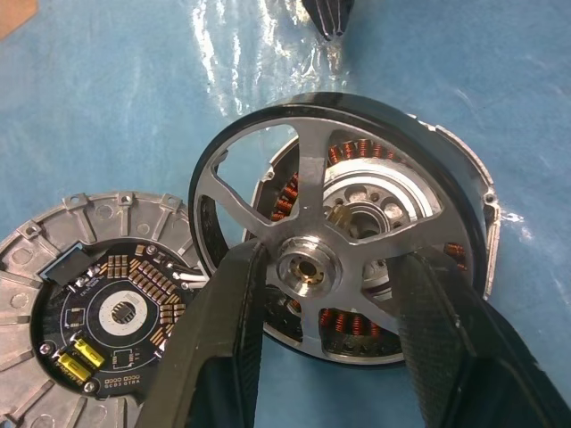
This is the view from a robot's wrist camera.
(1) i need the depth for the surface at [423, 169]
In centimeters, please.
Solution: It's roughly 7 centimeters from the lens.
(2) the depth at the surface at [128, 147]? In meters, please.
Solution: I'd estimate 0.24 meters.
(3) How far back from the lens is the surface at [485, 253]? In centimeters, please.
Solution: I'd say 8 centimeters.
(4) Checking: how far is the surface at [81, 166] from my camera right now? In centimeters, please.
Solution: 25 centimeters, roughly.
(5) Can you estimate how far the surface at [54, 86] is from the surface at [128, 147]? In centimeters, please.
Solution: Estimated: 12 centimeters.
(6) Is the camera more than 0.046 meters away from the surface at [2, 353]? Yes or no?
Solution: Yes
